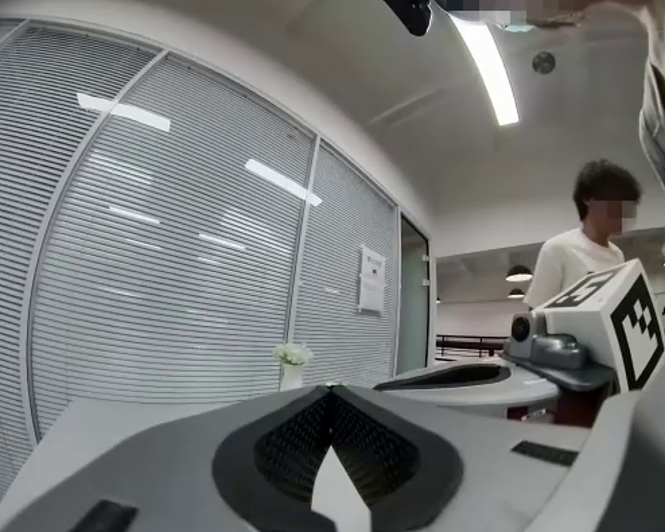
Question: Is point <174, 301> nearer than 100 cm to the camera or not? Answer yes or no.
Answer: yes

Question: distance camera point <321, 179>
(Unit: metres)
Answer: 1.343

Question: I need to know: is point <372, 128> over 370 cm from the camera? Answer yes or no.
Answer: no

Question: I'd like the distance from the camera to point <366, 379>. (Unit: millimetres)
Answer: 1385

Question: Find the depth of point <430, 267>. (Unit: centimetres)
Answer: 260.9

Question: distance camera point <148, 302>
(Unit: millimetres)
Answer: 589

